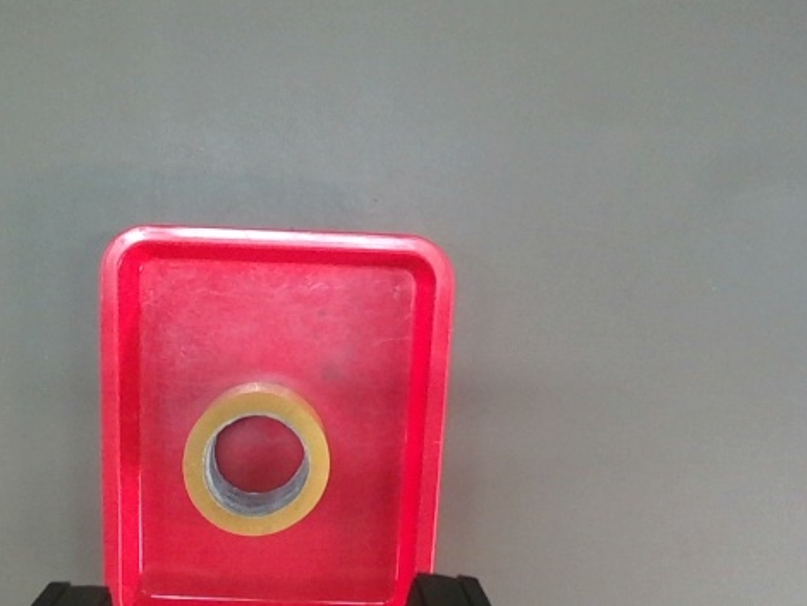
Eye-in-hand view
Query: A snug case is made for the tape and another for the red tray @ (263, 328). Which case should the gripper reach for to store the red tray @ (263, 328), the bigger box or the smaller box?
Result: The bigger box
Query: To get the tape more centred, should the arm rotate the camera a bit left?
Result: Yes
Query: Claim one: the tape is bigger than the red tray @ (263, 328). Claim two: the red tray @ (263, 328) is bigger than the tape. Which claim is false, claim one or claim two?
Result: Claim one
